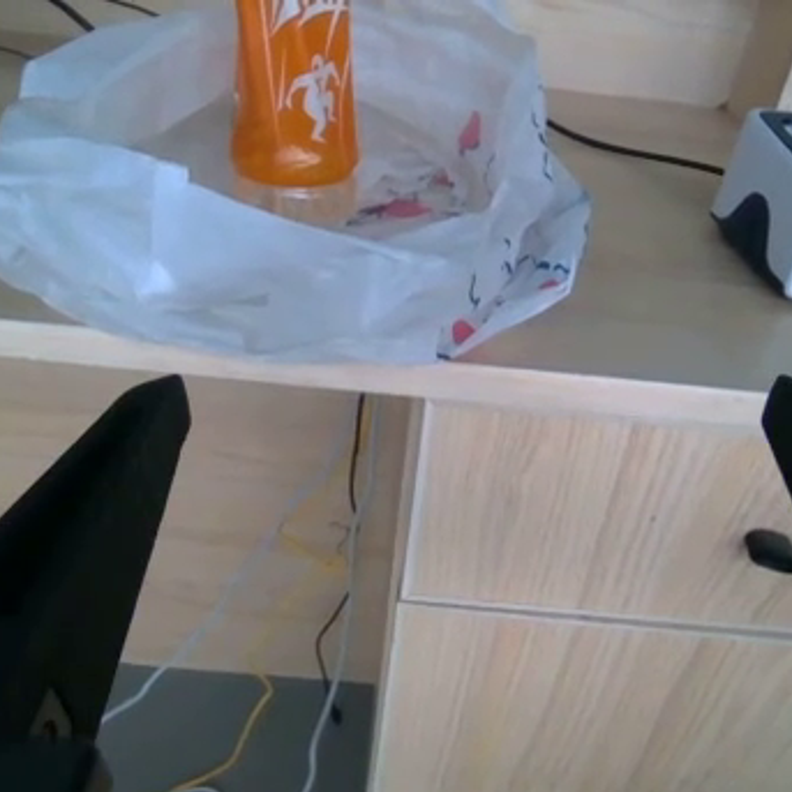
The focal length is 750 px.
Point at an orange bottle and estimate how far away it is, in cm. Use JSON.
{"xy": [296, 151], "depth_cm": 38.3}
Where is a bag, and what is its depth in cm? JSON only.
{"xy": [100, 220], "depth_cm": 19.9}
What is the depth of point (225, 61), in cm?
39.7
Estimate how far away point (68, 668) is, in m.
0.083
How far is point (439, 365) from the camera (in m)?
0.308
